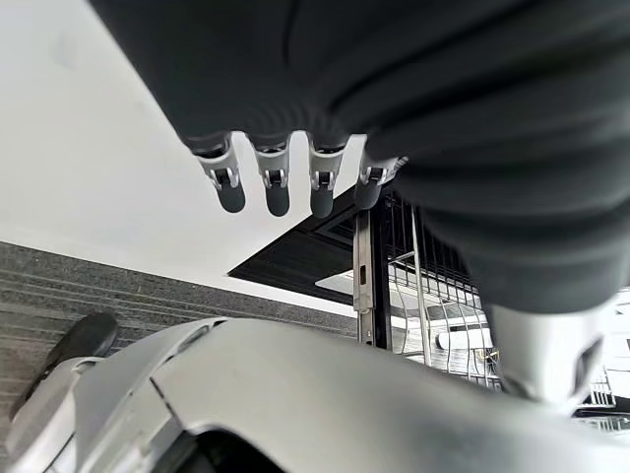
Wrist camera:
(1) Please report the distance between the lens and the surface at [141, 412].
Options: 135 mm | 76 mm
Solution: 135 mm
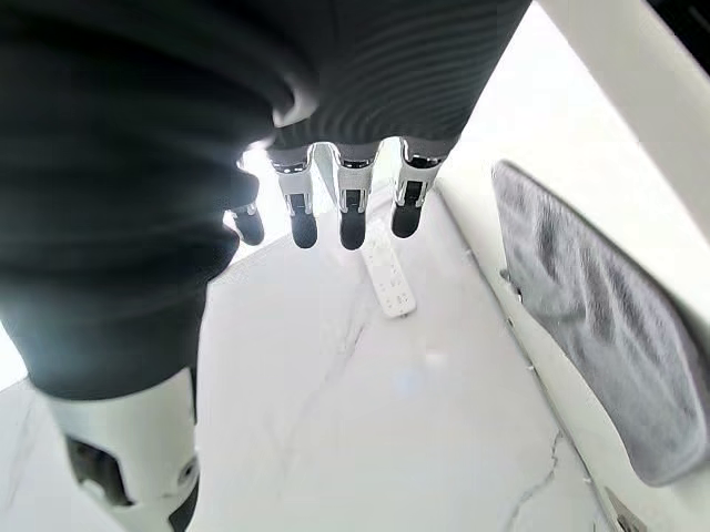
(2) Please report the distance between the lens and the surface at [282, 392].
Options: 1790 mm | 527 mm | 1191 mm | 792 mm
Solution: 792 mm
